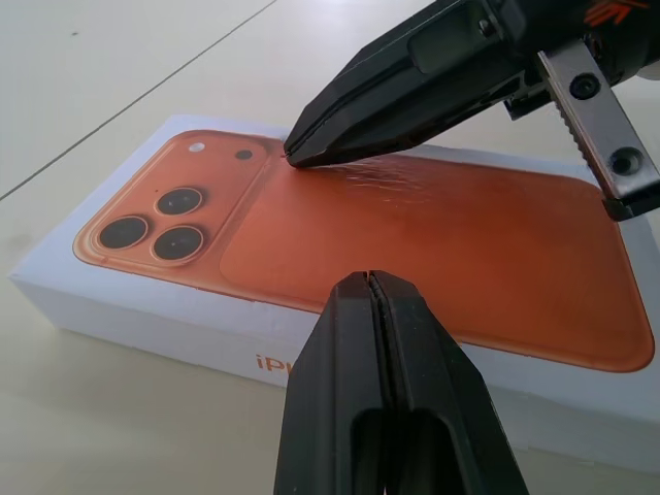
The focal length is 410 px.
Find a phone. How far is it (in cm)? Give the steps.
Location: (290, 229)
Endpoints: (129, 182), (635, 284)
Span in pixels = sqrt((635 - 129)**2 + (284 - 182)**2) = 516 px
Physical span ~ 16.2 cm
Depth = focal length * physical span / span in pixels = 410 * 16.2 / 516 = 12.9 cm
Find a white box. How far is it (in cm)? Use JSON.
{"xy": [594, 415], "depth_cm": 9.0}
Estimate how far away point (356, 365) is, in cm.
6.3
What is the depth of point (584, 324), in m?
0.100
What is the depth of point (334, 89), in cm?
12.7
